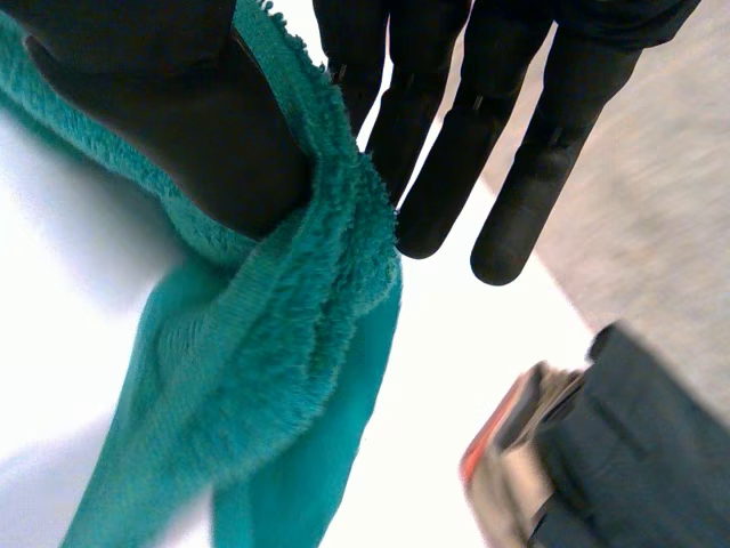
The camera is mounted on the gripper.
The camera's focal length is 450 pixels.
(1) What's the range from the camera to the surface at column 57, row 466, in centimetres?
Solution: Its depth is about 20.9 centimetres.
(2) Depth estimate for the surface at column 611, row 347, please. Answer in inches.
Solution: 13.7 inches.
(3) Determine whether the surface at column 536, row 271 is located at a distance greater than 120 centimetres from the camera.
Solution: No.
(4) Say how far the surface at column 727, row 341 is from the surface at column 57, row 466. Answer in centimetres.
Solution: They're about 74.1 centimetres apart.
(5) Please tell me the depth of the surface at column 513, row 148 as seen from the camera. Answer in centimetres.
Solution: The depth is 69.3 centimetres.
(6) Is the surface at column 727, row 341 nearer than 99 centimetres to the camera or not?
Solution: Yes.
